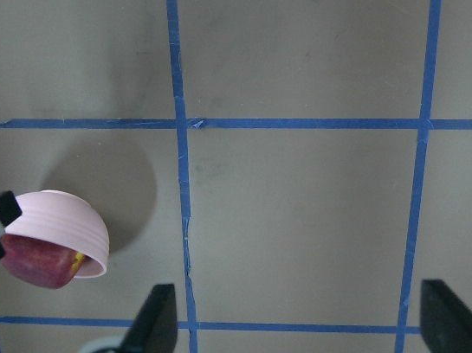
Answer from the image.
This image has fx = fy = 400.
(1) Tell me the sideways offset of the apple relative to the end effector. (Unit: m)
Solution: Left: 0.22 metres.
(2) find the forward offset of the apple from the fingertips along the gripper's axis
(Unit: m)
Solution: 0.19 metres.
